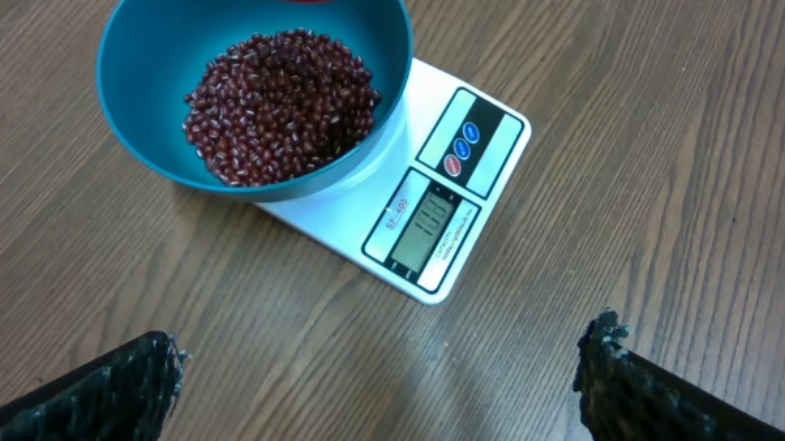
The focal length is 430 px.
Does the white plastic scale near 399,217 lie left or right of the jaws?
right
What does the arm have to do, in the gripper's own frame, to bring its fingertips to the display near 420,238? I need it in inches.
right by 1.0 in, then down by 2.6 in, then forward by 6.6 in
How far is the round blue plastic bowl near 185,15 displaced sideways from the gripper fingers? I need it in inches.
left by 4.9 in
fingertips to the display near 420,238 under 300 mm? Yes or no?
yes
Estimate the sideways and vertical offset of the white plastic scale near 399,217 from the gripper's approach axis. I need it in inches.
right by 0.4 in, then down by 2.2 in
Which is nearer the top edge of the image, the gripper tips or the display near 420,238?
the display near 420,238
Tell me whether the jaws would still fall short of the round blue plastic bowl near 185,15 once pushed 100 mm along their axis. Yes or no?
yes
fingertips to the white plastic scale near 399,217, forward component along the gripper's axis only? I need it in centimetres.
around 17.5 cm
